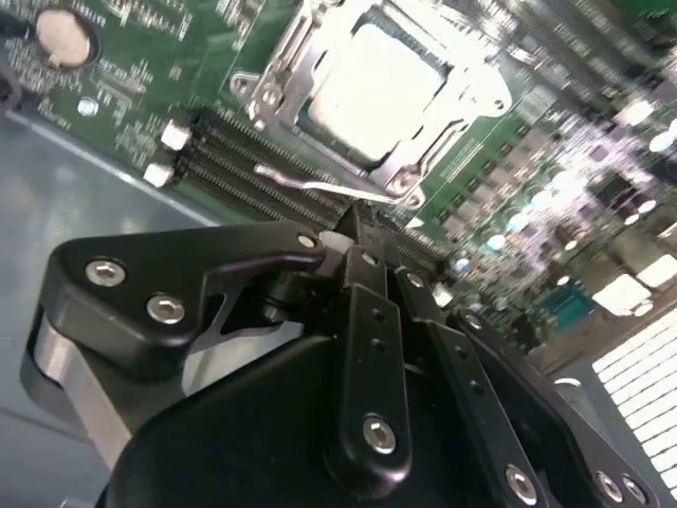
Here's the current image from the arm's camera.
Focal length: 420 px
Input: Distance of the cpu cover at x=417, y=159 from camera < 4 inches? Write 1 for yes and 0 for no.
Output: 0
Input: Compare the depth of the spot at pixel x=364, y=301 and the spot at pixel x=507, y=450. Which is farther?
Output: The spot at pixel x=364, y=301
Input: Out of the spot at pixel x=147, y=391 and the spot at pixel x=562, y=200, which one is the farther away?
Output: The spot at pixel x=562, y=200
